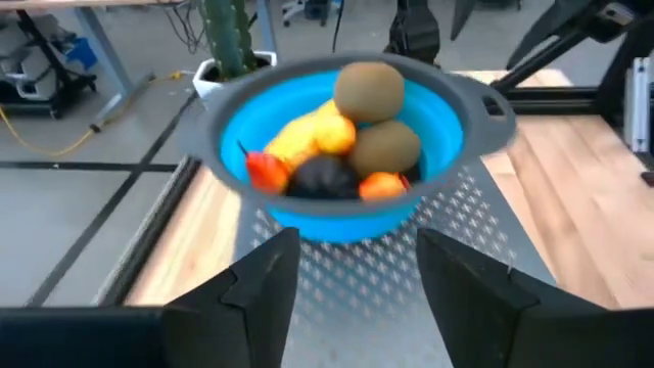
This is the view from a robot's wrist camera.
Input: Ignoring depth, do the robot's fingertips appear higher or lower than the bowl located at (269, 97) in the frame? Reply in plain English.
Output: In the frame, the robot's fingertips appear lower than the bowl located at (269, 97).
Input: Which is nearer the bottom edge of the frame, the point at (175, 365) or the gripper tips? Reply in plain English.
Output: The point at (175, 365) is nearer the bottom of the frame than the gripper tips.
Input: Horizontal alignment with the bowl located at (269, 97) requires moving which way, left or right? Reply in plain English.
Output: For alignment with the bowl located at (269, 97), the direction of travel is left.
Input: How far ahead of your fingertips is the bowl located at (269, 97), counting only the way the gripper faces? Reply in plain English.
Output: In the gripper's forward direction, the gap from the tips to the bowl located at (269, 97) measures 22.9cm.
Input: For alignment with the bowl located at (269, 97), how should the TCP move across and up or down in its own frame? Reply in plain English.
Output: To center the bowl located at (269, 97) on the tool axis, the gripper moves 6.9cm to the left and 2.8cm up.
